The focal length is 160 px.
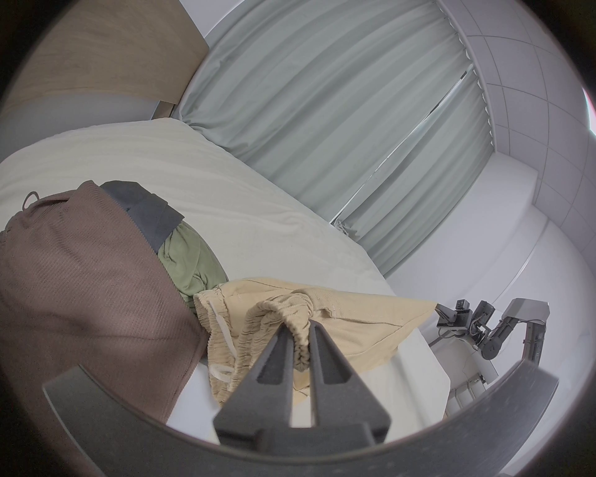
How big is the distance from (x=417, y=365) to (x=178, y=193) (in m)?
1.006

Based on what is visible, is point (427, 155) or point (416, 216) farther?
point (416, 216)

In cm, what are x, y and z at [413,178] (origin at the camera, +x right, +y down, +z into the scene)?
(108.1, -56.2, 125.5)

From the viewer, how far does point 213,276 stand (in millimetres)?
207

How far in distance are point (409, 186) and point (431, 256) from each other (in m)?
1.062

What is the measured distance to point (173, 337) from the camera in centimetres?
11.1

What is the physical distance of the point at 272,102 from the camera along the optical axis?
31.18 inches

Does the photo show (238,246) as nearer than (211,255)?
No

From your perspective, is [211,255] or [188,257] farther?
[211,255]

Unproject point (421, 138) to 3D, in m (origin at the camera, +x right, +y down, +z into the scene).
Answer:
(1.099, -0.888, 1.060)

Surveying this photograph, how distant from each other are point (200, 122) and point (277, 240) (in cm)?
92.5

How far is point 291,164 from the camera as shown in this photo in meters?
1.075

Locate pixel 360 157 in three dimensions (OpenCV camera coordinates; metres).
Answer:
(0.480, -0.620, 1.115)

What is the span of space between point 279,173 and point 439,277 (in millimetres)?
2189

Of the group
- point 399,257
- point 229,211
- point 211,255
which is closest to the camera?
point 211,255

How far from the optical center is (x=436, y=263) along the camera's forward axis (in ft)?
5.390

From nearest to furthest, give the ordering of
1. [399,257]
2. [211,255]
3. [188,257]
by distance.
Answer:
[188,257]
[211,255]
[399,257]

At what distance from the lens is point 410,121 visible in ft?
3.186

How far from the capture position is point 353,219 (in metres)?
1.464

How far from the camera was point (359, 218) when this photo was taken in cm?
144.5

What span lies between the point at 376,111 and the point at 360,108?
13.8 cm

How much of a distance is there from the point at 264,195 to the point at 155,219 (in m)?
0.591

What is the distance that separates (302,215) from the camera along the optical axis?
938 mm
